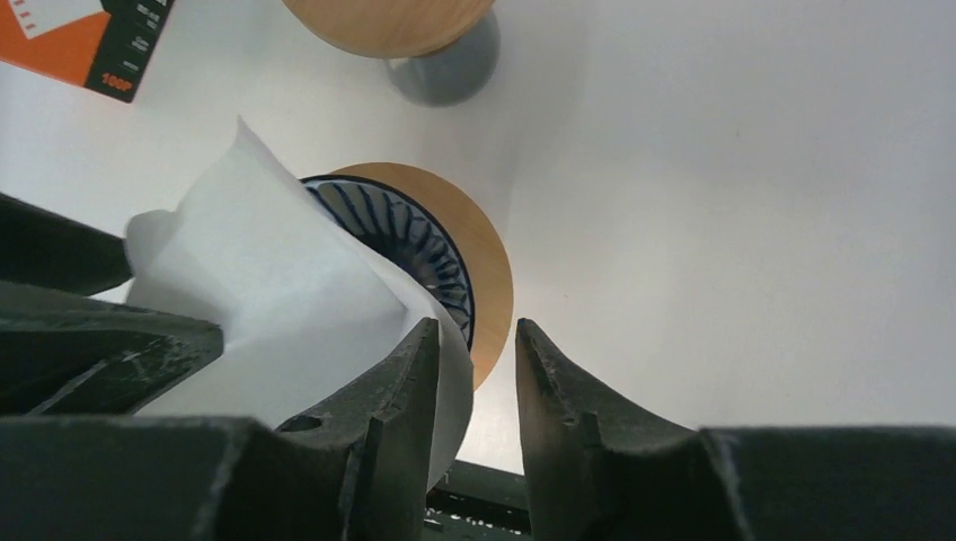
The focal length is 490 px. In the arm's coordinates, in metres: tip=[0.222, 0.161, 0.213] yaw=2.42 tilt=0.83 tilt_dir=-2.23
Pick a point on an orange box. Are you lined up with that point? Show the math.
Orange box: pixel (78, 45)
Where the gripper would land, going straight down: (480, 317)
Offset right in the image ≈ -0.273 m
Offset up in the image ≈ 0.153 m
Image right, in the arm's axes = (cos(yaw), sin(yaw)) = (cos(2.42), sin(2.42)) = (-0.751, 0.661)
Image up, in the arm's axes = (-sin(yaw), cos(yaw)) = (-0.661, -0.751)
Move = offset right · image right + offset up · image up = -0.273 · (-0.751, 0.661) + 0.153 · (-0.661, -0.751) = (0.104, -0.295) m
Goal = tip + move = (0.222, 0.161) + (0.104, -0.295) = (0.326, -0.134) m
Distance to move = √(0.104² + (-0.295)²) = 0.313 m
Lined up (within 0.02 m)? 0.313 ≥ 0.02, so no
